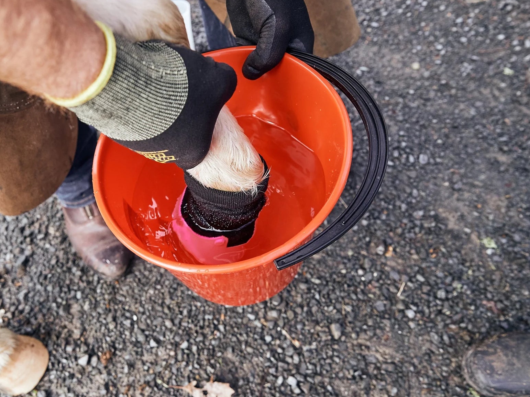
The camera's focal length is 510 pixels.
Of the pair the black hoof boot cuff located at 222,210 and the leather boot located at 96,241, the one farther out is the leather boot.
